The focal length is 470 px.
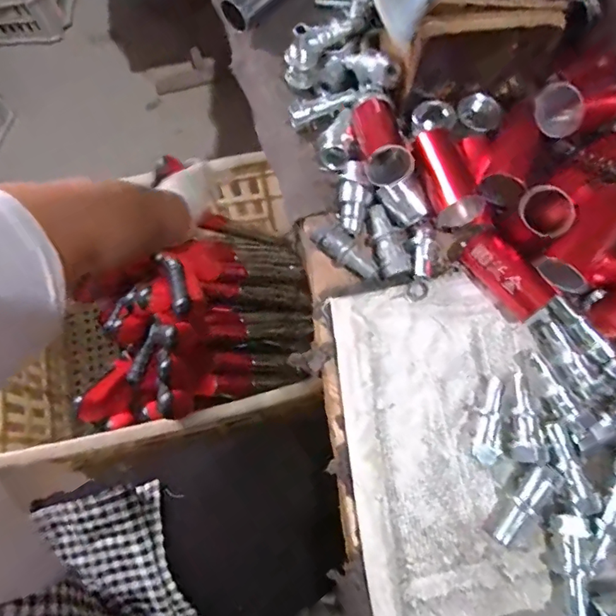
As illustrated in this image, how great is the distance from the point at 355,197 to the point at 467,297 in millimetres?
103

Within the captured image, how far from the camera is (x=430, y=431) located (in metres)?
0.295

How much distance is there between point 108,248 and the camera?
0.378 m

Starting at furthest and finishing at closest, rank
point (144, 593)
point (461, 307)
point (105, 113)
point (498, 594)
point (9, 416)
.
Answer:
point (105, 113)
point (9, 416)
point (144, 593)
point (461, 307)
point (498, 594)

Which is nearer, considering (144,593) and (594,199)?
(594,199)

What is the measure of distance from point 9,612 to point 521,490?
26.4 cm

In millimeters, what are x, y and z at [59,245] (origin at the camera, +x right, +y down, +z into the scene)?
(-181, -45, 345)

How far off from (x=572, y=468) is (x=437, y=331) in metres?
0.110

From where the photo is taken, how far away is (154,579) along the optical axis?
37.2 centimetres

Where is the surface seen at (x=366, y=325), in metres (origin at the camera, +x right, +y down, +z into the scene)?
(0.039, 0.012, 0.315)

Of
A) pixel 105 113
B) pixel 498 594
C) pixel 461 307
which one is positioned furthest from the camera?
pixel 105 113

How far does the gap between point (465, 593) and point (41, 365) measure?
75.3 centimetres

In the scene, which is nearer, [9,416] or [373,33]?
[373,33]

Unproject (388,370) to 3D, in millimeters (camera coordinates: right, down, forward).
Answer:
(53, 41, 310)

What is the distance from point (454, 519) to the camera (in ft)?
0.930

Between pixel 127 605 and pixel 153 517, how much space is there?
6.5 cm

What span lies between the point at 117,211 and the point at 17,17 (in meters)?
1.140

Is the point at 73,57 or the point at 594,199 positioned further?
the point at 73,57

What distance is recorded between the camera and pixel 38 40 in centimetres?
119.8

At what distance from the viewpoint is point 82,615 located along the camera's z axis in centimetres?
25.4

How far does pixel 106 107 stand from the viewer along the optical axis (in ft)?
4.524

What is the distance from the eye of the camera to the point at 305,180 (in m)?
0.358

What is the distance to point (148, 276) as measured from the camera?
0.645 metres
